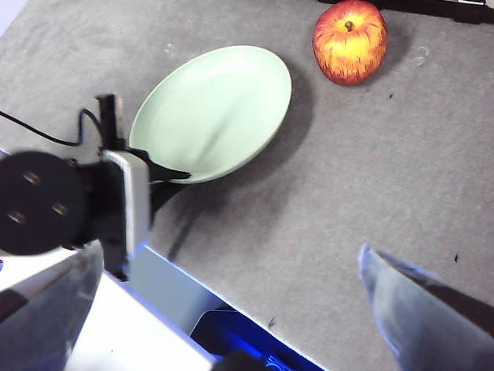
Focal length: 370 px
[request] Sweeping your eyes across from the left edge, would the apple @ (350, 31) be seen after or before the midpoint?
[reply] After.
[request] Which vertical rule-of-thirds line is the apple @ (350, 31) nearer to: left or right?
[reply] Right.
